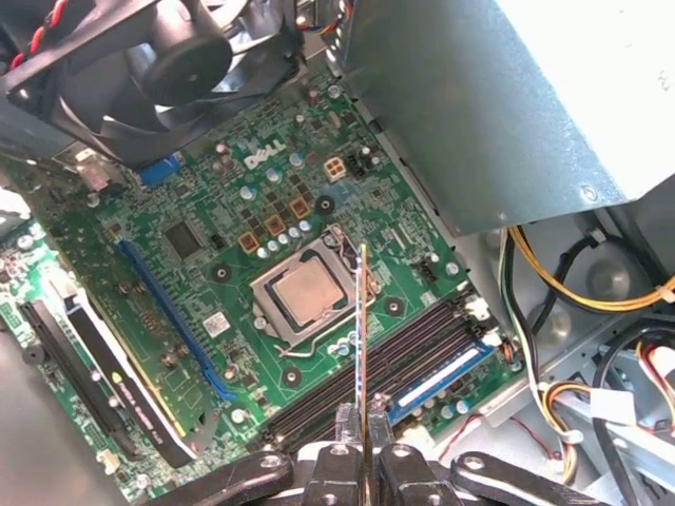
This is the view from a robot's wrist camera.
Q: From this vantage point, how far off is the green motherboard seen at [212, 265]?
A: 25.1 centimeters
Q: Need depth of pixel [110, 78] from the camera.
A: 14.4 centimeters
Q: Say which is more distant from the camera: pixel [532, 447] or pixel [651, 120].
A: pixel [532, 447]
